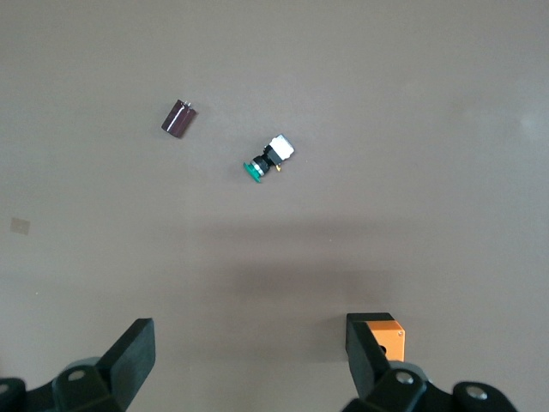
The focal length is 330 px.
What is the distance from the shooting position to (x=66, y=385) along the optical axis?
0.332 feet

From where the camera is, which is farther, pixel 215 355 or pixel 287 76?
pixel 215 355

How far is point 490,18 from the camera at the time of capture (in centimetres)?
51.5

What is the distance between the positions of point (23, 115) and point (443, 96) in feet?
2.197

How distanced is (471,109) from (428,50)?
118 mm

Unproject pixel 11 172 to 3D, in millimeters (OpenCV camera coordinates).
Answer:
(-428, -57, 531)

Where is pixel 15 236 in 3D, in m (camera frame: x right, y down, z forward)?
(-0.431, 0.048, 0.543)

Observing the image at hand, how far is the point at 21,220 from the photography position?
54.0 centimetres

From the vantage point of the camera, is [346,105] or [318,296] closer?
[346,105]

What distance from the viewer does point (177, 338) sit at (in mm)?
569

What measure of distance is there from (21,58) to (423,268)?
28.63 inches

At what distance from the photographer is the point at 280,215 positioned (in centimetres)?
54.7

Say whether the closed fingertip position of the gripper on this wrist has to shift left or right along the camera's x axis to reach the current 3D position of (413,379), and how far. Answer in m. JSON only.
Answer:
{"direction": "right", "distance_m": 0.053}

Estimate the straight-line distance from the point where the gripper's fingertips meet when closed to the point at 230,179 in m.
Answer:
0.394

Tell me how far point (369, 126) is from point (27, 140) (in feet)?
1.798

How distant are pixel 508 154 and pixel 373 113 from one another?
23.5cm

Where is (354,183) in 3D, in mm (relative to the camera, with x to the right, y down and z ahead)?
(127, -39, 542)

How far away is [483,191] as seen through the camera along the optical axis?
54.8cm

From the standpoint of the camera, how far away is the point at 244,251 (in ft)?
1.813

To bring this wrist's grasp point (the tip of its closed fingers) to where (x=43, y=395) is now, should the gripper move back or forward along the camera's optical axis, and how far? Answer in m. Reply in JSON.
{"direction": "back", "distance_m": 0.060}

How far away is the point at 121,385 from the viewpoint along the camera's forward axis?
0.118 metres

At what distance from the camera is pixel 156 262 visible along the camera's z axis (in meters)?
0.552

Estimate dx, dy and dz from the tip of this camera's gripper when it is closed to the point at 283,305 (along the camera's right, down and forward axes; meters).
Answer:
(0.022, 0.107, 0.401)

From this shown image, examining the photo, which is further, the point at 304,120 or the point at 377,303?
the point at 377,303

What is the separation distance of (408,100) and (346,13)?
16.7 cm
